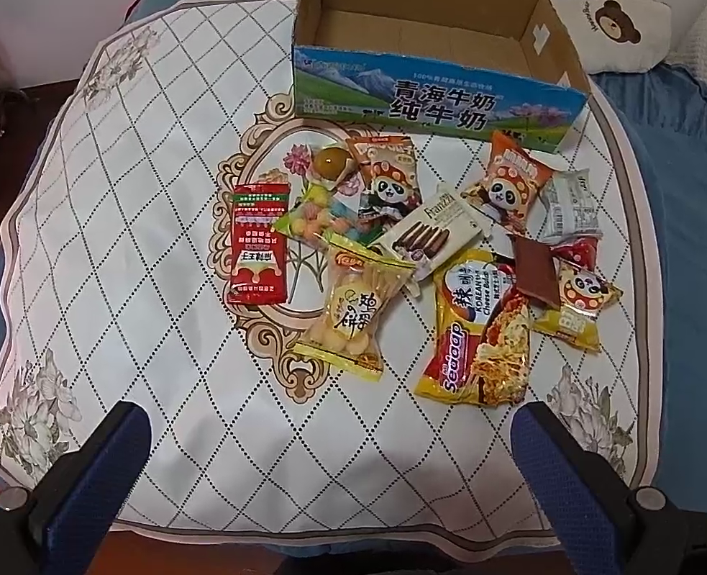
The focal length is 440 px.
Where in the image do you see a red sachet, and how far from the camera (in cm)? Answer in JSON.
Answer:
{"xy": [258, 247], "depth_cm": 44.6}

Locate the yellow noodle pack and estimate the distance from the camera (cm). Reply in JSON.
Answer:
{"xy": [477, 340], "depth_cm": 40.9}

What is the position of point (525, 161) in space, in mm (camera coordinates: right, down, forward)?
(195, -140, 458)

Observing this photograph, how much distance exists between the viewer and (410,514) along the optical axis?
0.43 metres

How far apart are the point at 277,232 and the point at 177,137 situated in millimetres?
185

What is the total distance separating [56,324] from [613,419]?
0.62 meters

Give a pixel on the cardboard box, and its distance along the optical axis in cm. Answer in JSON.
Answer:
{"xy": [434, 73], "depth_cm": 39.9}

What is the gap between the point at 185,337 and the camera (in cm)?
41.3

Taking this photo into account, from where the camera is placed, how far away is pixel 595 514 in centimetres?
7.0

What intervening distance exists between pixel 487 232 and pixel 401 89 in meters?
0.17

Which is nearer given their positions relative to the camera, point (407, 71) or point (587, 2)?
point (407, 71)

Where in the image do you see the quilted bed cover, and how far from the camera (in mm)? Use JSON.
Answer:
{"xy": [153, 233], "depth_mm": 436}

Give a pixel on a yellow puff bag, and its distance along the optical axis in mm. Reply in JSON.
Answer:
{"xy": [354, 311], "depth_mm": 407}

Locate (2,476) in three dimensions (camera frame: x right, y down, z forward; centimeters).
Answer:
(-42.9, 24.1, 38.2)

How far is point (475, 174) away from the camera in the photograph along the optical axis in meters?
0.48

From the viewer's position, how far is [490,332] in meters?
0.41

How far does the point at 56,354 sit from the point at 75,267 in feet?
0.32

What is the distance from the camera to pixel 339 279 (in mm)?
415

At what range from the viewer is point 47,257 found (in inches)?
16.38

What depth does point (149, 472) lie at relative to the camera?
38.4cm

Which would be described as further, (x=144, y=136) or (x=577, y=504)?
(x=144, y=136)

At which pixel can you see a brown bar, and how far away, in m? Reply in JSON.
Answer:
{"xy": [537, 272], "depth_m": 0.440}

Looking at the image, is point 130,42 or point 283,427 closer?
point 283,427
